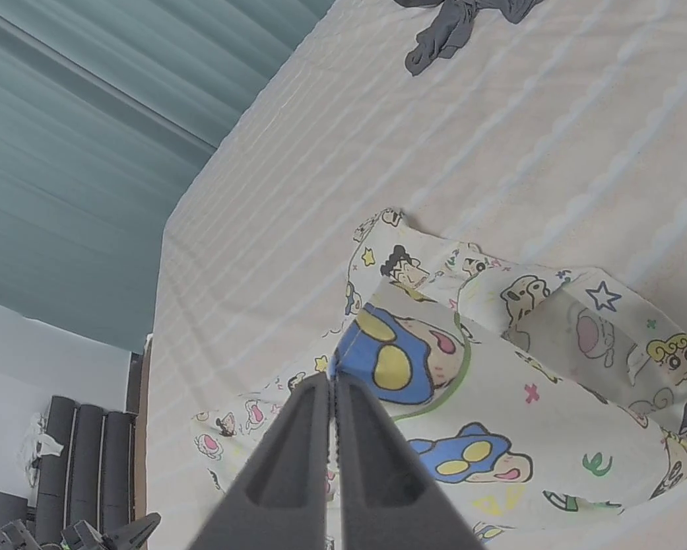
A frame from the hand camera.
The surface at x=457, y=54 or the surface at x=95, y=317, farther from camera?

the surface at x=95, y=317

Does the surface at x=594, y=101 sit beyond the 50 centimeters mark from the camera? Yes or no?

no

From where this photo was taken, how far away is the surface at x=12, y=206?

128.3 centimeters

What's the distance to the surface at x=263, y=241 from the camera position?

67.8 centimeters

